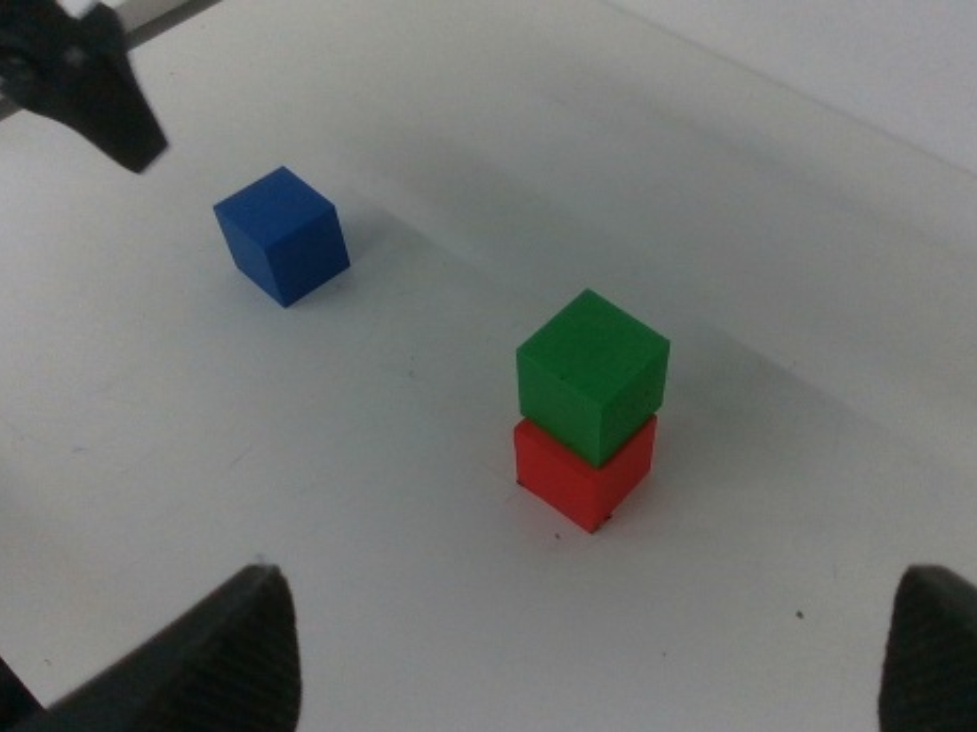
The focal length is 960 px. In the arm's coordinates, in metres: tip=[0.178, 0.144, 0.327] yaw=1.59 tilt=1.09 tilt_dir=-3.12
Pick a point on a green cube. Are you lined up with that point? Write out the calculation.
Green cube: at (594, 372)
Going straight down, the gripper lands: below the picture
Offset right in the picture ≈ 0.017 m
Offset up in the picture ≈ 0.222 m
Picture right, in the arm's axes = (cos(yaw), sin(yaw)) = (cos(1.59), sin(1.59)) = (-0.019, 1.000)
Picture up, in the arm's axes = (-sin(yaw), cos(yaw)) = (-1.000, -0.019)
Move = offset right × picture right + offset up × picture up = 0.017 × (-0.019, 1.000) + 0.222 × (-1.000, -0.019) = (-0.222, 0.013) m
New position = tip + move = (0.178, 0.144) + (-0.222, 0.013) = (-0.044, 0.157) m
Distance to move = √((-0.222)² + 0.013²) = 0.222 m
Lined up (within 0.02 m)? 0.222 ≥ 0.02, so no
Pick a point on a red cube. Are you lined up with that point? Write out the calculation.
Red cube: at (583, 474)
Going straight down, the gripper lands: below the picture
Offset right in the picture ≈ 0.014 m
Offset up in the picture ≈ 0.211 m
Picture right, in the arm's axes = (cos(yaw), sin(yaw)) = (cos(1.59), sin(1.59)) = (-0.019, 1.000)
Picture up, in the arm's axes = (-sin(yaw), cos(yaw)) = (-1.000, -0.019)
Move = offset right × picture right + offset up × picture up = 0.014 × (-0.019, 1.000) + 0.211 × (-1.000, -0.019) = (-0.211, 0.010) m
New position = tip + move = (0.178, 0.144) + (-0.211, 0.010) = (-0.033, 0.154) m
Distance to move = √((-0.211)² + 0.010²) = 0.211 m
Lined up (within 0.02 m)? 0.211 ≥ 0.02, so no
